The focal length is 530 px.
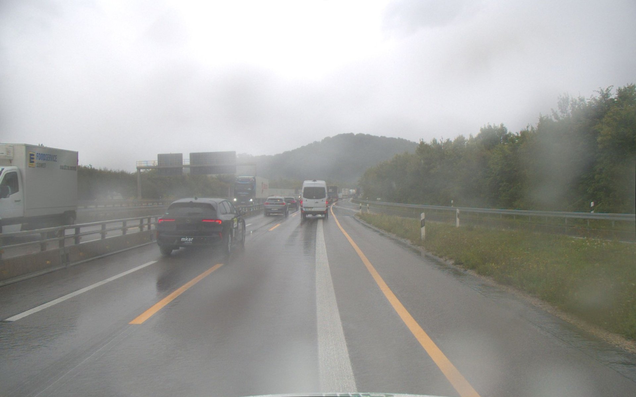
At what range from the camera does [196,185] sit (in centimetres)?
1263

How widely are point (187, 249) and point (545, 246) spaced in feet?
36.1

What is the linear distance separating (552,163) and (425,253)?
25.0 meters

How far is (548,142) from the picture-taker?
38.7 m

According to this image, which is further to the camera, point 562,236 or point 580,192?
point 580,192

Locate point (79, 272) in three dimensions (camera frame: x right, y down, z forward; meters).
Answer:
(-5.39, 1.63, 11.85)

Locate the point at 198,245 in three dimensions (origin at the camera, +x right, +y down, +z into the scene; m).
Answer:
(-2.91, 1.12, 12.51)

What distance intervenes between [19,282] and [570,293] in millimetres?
8936

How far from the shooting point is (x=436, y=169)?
61.6 m

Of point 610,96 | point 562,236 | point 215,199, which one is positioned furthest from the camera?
point 610,96

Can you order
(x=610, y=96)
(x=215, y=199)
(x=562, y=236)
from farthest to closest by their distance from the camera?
(x=610, y=96) > (x=562, y=236) > (x=215, y=199)

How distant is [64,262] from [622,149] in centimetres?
3179

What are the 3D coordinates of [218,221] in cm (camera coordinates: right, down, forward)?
(-249, 59, 1268)

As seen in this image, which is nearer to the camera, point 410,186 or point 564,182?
point 564,182

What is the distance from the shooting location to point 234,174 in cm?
1282

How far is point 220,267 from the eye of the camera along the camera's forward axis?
11.8 metres

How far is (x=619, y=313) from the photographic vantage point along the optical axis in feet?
21.7

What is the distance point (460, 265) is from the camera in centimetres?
1256

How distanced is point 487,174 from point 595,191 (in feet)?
52.2

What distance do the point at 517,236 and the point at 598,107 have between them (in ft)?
70.3

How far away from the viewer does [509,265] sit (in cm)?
1072

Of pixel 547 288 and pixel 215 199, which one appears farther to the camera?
pixel 215 199

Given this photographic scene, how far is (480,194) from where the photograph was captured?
1998 inches
